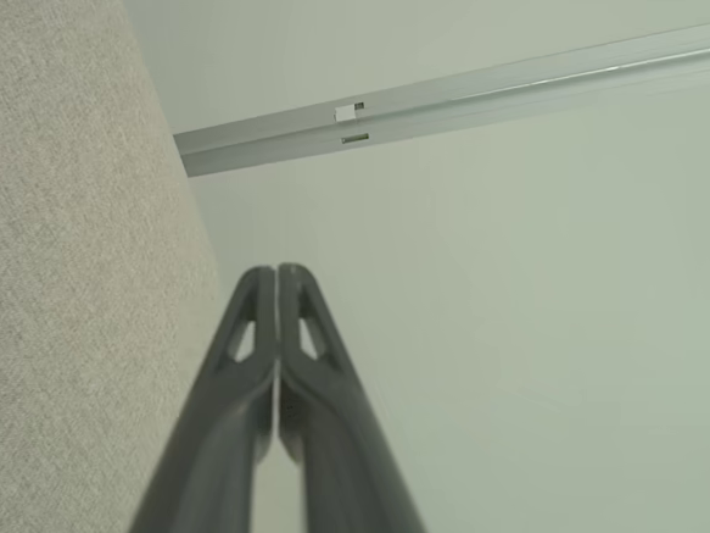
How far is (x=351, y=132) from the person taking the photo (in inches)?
29.43

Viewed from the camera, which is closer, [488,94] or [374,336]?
[488,94]

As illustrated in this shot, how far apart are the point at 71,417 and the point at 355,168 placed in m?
0.588

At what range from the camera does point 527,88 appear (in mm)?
715

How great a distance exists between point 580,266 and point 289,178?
41.2 centimetres

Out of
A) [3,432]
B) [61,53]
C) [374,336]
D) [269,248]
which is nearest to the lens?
[3,432]

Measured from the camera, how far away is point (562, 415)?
3.334 ft

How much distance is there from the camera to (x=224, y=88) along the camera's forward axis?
2.314 feet

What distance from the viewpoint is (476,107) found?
73.0 cm

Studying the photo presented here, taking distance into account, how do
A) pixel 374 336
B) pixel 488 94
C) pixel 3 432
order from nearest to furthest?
pixel 3 432 < pixel 488 94 < pixel 374 336

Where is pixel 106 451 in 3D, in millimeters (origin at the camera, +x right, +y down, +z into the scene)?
(-113, 85, 258)

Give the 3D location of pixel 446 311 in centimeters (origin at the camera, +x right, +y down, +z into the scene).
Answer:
(13.1, 6.4, 90.1)

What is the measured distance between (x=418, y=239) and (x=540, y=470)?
51.9 cm

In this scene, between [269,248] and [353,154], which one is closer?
[353,154]

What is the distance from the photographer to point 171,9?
2.127 feet

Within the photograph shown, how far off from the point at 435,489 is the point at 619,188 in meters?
0.632

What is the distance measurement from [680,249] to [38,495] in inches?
32.98

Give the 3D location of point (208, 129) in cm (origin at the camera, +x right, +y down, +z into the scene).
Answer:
(-18.5, -17.6, 73.4)

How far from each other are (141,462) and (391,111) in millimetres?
549

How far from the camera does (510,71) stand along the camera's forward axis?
0.700 metres

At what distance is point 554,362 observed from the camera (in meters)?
0.954

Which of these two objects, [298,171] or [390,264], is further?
[390,264]

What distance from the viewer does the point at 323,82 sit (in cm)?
70.5
